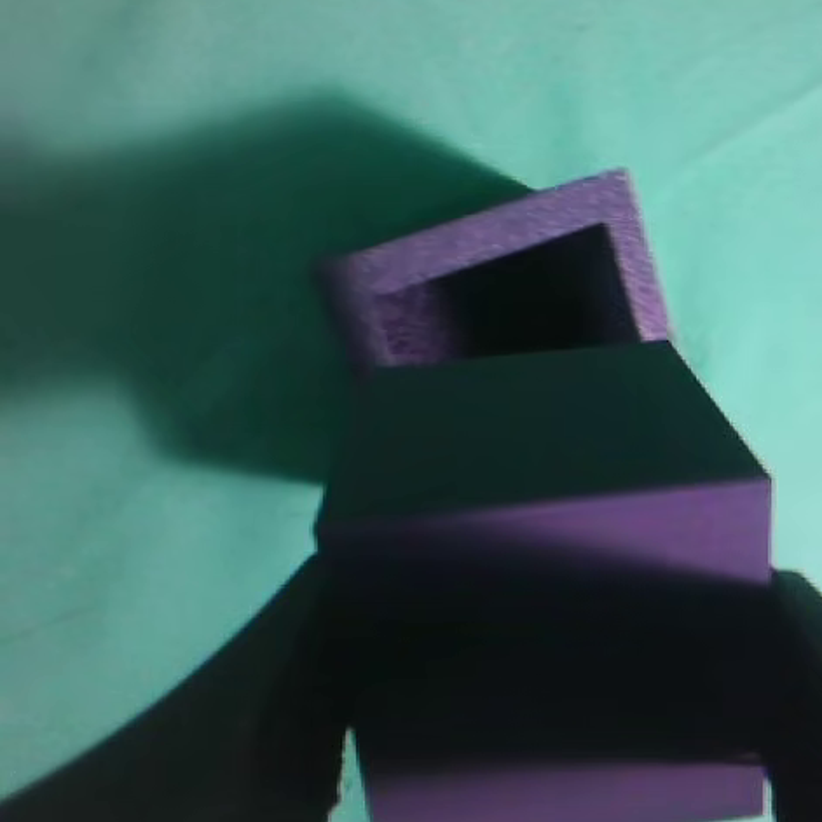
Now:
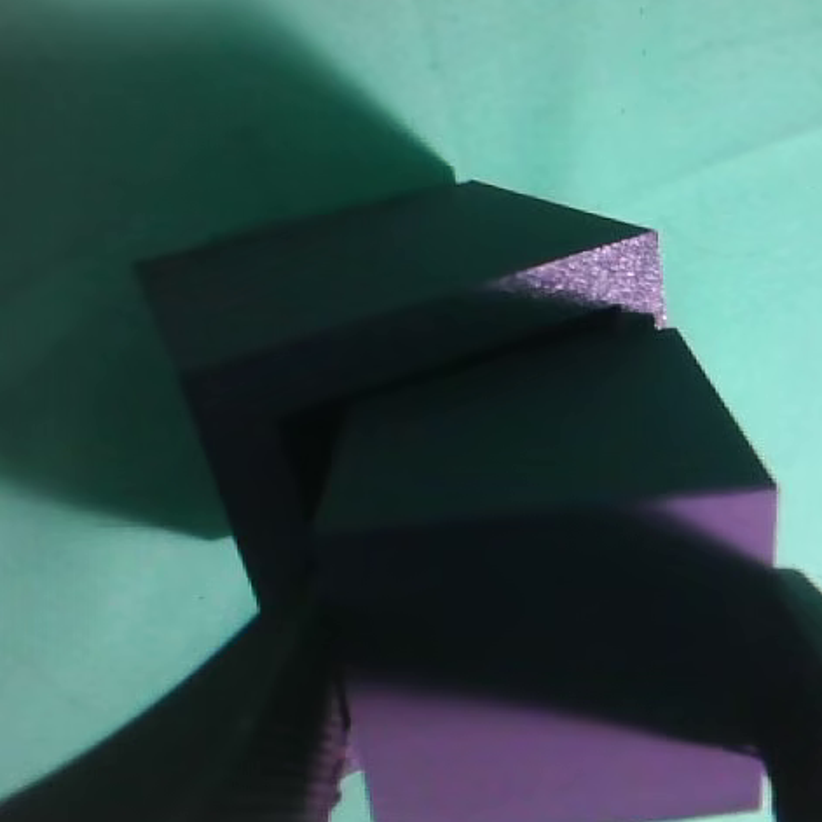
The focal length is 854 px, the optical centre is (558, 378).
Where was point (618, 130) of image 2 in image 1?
[623, 128]
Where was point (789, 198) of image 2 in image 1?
[779, 161]
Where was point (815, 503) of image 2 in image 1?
out of view
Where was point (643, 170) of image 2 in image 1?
[649, 157]
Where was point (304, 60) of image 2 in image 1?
[371, 118]
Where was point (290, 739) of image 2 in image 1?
on the gripper
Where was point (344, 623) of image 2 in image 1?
on the gripper
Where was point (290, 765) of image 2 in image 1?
on the gripper
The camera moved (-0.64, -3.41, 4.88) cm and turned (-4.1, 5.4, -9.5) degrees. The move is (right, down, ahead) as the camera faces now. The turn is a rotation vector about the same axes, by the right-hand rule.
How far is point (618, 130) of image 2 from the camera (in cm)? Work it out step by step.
Match in image 1: (623, 128)
Lens distortion: small
With the camera's turn undone = (623, 128) rotated by (4.1, -5.4, 9.5) degrees = (590, 70)
Disparity in y = 70 - 130 = -60 px
Pixels from centre = 70 - 378 = -308 px
Depth = (focal length · move down - pixels from centre · move ahead) / disparity = (854 · (-3.41) - (-308) · 4.88) / (-60) = (-2912.14 - (-1503.04)) / (-60) = -1409.1 / (-60) = 23.5 cm
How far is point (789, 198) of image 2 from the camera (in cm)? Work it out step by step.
Match in image 1: (779, 161)
Lens distortion: small
With the camera's turn undone = (779, 161) rotated by (4.1, -5.4, 9.5) degrees = (736, 133)
Disparity in y = 133 - 198 = -65 px
Pixels from centre = 133 - 378 = -245 px
Depth = (focal length · move down - pixels from centre · move ahead) / disparity = (854 · (-3.41) - (-245) · 4.88) / (-65) = (-2912.14 - (-1195.6)) / (-65) = -1716.54 / (-65) = 26.4 cm
